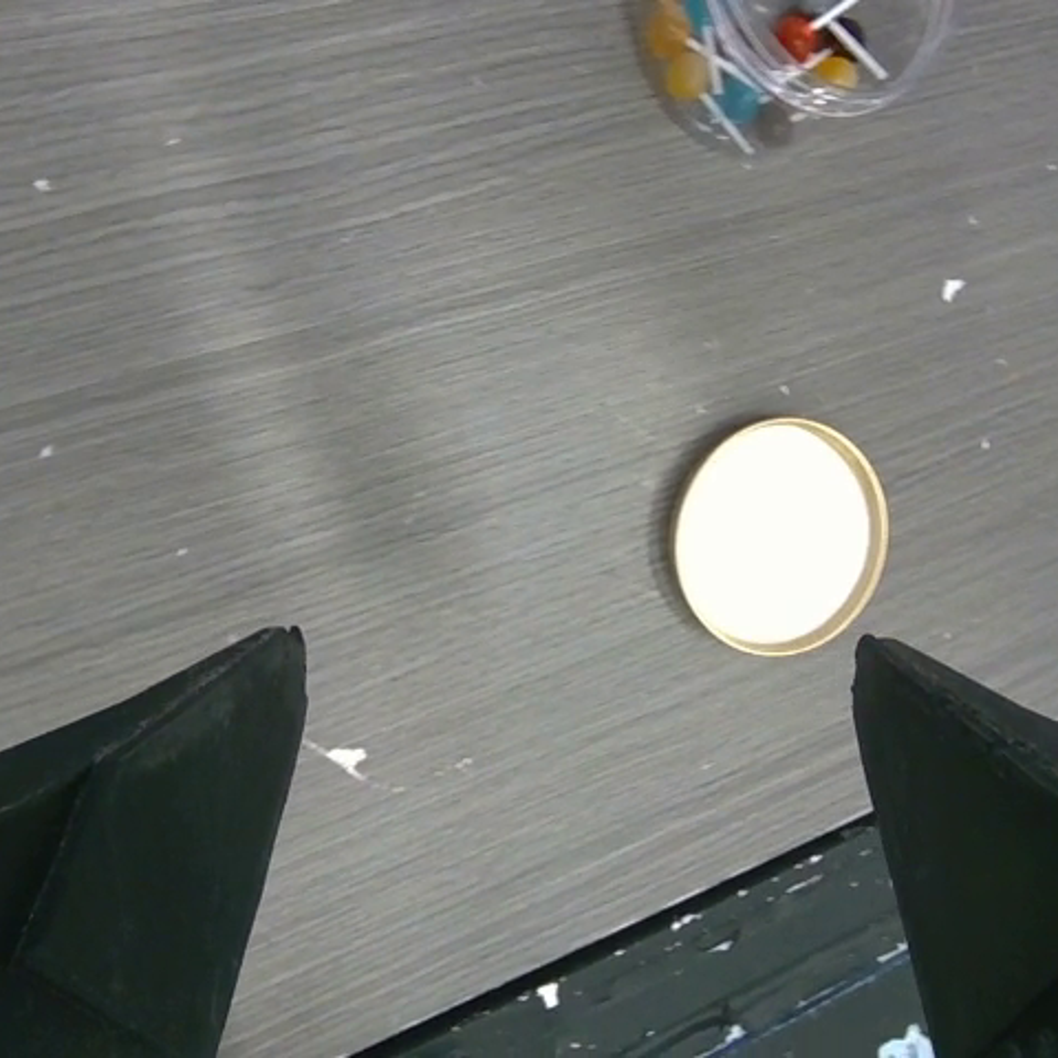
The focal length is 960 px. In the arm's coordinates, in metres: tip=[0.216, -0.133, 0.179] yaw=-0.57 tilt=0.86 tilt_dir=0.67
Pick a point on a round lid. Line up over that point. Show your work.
Round lid: pixel (783, 527)
Spot straight below the gripper: (400, 555)
Offset right in the image ≈ 0.138 m
Offset up in the image ≈ 0.007 m
Image right, in the arm's axes = (cos(yaw), sin(yaw)) = (cos(-0.57), sin(-0.57)) = (0.842, -0.540)
Image up, in the arm's axes = (-sin(yaw), cos(yaw)) = (0.540, 0.842)
Move = offset right × image right + offset up × image up = 0.138 × (0.842, -0.540) + 0.007 × (0.540, 0.842) = (0.120, -0.069) m
New position = tip + move = (0.216, -0.133) + (0.120, -0.069) = (0.336, -0.202) m
Distance to move = √(0.120² + (-0.069)²) = 0.138 m
Already lined up (within 0.02 m)? 0.138 ≥ 0.02, so no
